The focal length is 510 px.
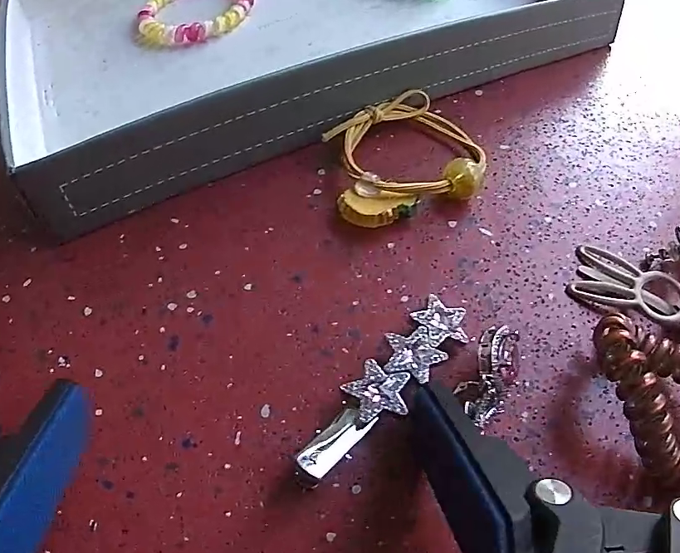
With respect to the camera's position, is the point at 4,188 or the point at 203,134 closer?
the point at 203,134

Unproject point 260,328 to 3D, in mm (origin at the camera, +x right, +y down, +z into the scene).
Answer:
(-22, 15, 142)

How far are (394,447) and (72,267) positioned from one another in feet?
0.38

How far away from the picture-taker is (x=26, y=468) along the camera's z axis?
0.07m

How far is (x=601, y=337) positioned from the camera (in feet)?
0.40

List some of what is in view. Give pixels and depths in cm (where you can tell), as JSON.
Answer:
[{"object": "star hair clip", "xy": [388, 381], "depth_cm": 13.1}, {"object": "pink-yellow bead bracelet", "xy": [197, 9]}, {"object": "yellow hair tie", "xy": [400, 173]}, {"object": "grey tray", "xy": [270, 110], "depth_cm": 15.7}]

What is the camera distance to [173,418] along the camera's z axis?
0.13 meters

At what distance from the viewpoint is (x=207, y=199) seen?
16.7 cm

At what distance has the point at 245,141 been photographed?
6.43 inches

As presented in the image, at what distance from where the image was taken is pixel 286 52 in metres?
0.21

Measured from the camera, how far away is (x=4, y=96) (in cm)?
14.9

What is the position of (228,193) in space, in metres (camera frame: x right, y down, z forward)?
(-0.037, -0.028, 0.169)

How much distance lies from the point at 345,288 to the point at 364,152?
0.06m

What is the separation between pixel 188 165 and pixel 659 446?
0.16 meters

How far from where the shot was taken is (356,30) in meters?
0.22

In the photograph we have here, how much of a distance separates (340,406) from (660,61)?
25.9 centimetres

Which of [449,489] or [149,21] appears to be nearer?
[449,489]

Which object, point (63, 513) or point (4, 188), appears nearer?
point (63, 513)
